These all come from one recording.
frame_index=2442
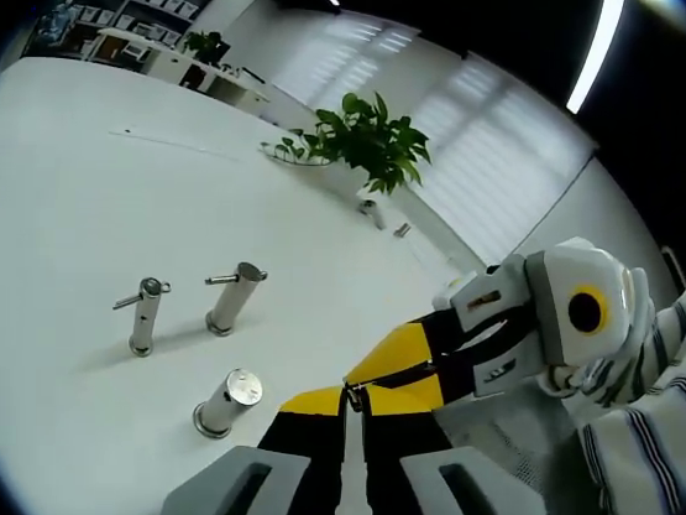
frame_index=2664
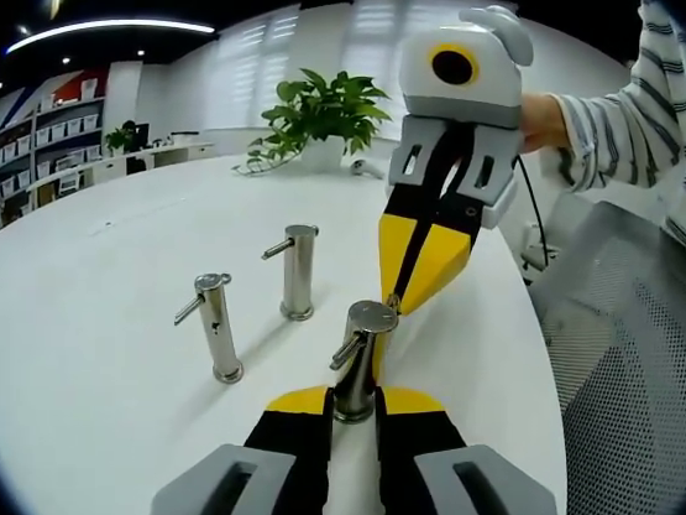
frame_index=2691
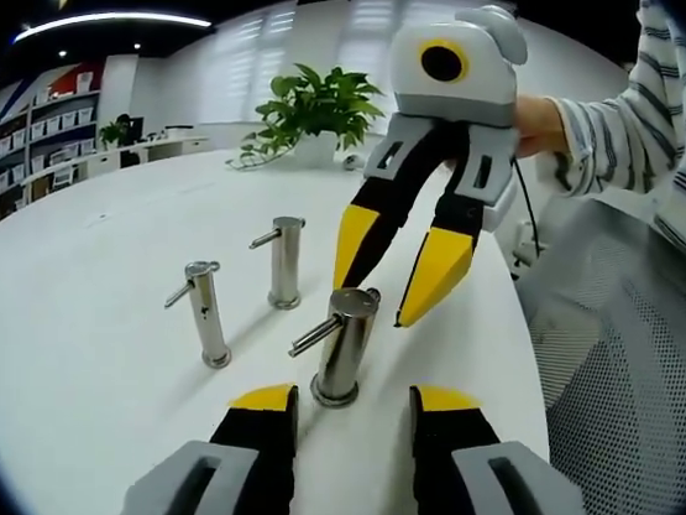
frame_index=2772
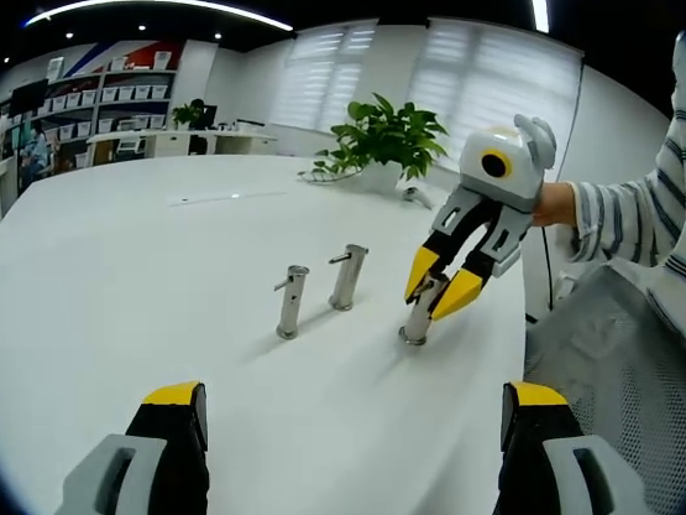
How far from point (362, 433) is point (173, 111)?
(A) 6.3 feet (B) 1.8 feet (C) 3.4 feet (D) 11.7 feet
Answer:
D
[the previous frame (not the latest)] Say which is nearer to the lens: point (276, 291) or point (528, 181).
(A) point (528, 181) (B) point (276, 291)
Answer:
B
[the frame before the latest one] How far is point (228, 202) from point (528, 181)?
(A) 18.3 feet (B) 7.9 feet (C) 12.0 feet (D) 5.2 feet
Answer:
B
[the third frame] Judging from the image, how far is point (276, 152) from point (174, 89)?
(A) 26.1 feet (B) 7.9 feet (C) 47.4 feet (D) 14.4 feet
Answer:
D
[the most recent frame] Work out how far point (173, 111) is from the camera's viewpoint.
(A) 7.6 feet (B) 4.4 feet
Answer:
A
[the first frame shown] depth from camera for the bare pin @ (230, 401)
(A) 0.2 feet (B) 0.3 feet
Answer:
B
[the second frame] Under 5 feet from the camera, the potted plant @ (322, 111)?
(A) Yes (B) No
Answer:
A
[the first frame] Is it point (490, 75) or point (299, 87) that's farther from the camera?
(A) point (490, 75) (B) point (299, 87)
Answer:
B
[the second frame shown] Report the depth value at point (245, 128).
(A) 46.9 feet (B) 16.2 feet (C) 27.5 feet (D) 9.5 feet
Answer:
D
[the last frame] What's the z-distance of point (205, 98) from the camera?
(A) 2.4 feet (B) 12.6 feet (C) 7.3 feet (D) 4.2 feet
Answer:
B
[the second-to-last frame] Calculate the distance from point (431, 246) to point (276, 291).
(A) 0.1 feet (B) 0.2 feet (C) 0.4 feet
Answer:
C
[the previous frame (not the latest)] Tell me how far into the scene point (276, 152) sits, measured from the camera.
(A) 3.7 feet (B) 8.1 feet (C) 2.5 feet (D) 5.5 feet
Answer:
C
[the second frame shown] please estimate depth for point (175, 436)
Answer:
0.3 feet
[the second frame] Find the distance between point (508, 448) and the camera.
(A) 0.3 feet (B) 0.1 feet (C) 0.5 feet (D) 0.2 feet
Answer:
A
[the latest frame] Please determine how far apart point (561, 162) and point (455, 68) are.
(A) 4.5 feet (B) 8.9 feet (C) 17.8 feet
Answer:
A
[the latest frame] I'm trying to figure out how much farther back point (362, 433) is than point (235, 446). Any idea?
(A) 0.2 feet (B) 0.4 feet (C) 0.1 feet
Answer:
C
